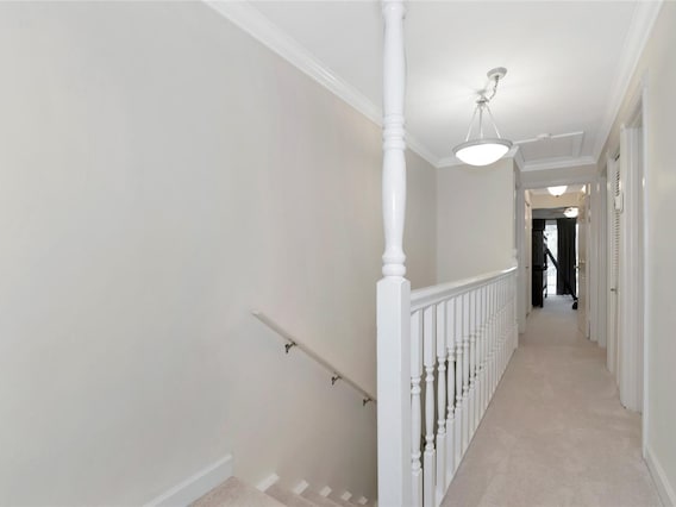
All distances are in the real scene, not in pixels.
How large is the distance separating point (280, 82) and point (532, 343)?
4.26 m

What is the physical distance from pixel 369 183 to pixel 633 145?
1966 millimetres

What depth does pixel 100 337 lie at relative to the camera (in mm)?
1382

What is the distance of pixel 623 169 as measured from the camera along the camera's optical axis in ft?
8.65

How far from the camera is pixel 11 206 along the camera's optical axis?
46.1 inches

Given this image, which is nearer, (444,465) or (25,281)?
(25,281)

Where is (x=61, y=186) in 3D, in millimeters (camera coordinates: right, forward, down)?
(-931, 1287, -227)

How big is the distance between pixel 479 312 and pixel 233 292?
4.75 feet

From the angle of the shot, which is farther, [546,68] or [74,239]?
[546,68]

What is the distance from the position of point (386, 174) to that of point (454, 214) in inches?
153

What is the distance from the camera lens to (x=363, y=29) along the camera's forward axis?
6.89ft

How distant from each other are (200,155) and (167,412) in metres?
1.14

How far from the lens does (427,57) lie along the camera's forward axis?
7.79 feet

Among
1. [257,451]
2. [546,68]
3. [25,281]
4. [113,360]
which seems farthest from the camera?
[546,68]

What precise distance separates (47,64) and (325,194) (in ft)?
5.43

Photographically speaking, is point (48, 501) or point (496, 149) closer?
point (48, 501)

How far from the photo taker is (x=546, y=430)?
226cm

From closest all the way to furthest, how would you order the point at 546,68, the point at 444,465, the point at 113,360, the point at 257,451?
the point at 113,360, the point at 444,465, the point at 257,451, the point at 546,68

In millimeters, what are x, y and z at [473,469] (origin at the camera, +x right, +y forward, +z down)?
(702, 1883, 1119)

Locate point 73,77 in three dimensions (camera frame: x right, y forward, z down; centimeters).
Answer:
(-91, 132, -61)

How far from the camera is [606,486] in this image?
1.72 m

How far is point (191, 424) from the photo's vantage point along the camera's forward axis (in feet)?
5.49

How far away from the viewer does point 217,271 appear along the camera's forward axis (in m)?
1.82
